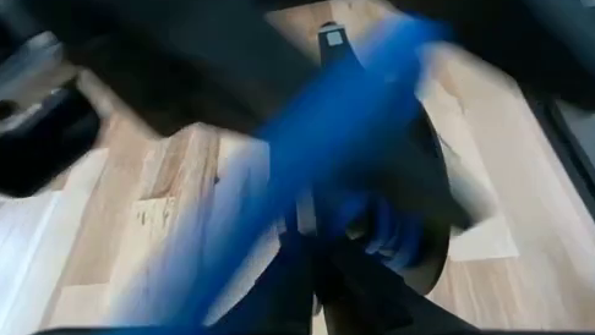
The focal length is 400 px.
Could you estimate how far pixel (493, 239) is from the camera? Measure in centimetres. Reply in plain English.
In this image, the depth of pixel (493, 239) is roughly 28.3 cm.
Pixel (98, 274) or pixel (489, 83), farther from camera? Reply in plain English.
Comparing pixel (98, 274) with pixel (489, 83), the object at greater depth is pixel (489, 83).
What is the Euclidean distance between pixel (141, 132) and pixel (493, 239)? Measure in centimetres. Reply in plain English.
The distance from pixel (141, 132) to pixel (493, 239) is 35.0 cm.
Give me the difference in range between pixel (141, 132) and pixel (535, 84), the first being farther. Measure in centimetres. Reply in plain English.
Relative to the camera, pixel (141, 132) is deeper than pixel (535, 84) by 34.0 cm.
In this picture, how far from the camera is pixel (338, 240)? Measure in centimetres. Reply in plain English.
From where the picture was taken, pixel (338, 240) is about 9.7 cm away.
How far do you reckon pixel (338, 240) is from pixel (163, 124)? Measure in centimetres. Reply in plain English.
As the crow flies, pixel (338, 240) to pixel (163, 124) is 5.1 cm.
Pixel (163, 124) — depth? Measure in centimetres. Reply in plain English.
From the lens, pixel (163, 124) is about 9.4 cm away.
